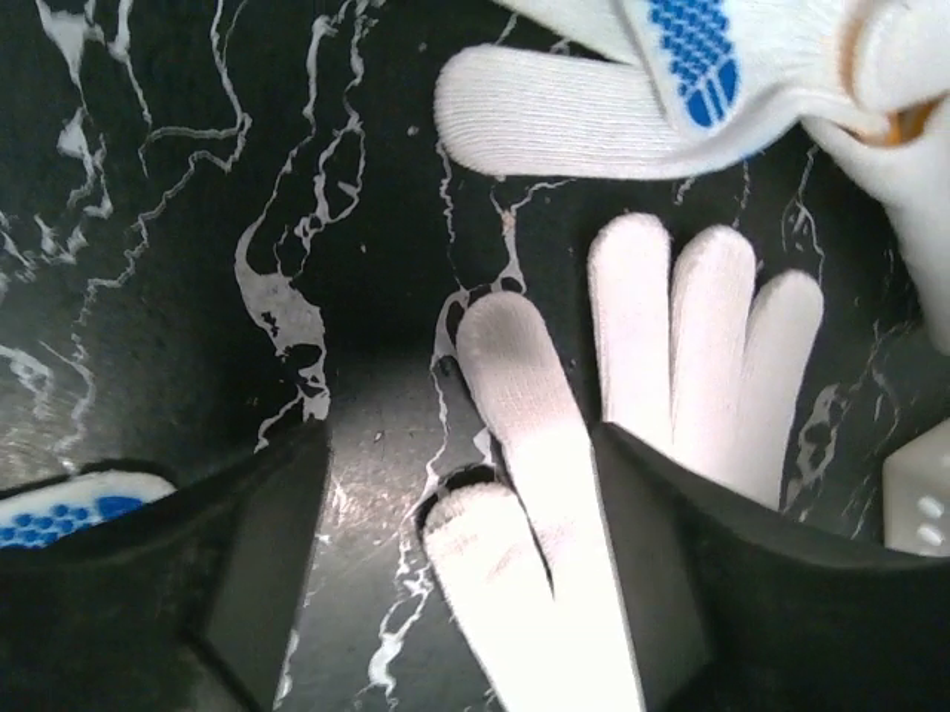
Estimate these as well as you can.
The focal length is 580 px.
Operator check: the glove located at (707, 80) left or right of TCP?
right
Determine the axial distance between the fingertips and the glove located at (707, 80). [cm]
8.2
